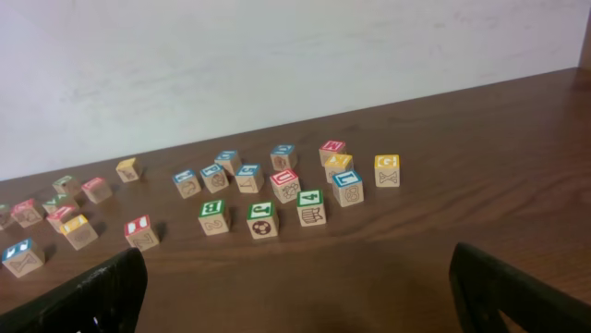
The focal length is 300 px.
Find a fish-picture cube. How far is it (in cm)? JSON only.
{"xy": [23, 255], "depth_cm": 36.9}
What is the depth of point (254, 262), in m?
0.323
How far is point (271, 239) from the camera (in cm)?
34.8
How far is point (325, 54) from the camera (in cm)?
56.5
